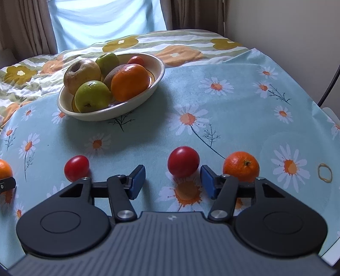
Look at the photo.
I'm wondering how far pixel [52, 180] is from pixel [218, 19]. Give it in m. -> The distance of pixel [218, 19] from pixel [52, 180] is about 1.560 meters.
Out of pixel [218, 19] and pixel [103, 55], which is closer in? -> Comparing how far pixel [218, 19] and pixel [103, 55] are from the camera, the nearer is pixel [103, 55].
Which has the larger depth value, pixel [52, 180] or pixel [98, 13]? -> Measured from the camera, the farther of pixel [52, 180] and pixel [98, 13] is pixel [98, 13].
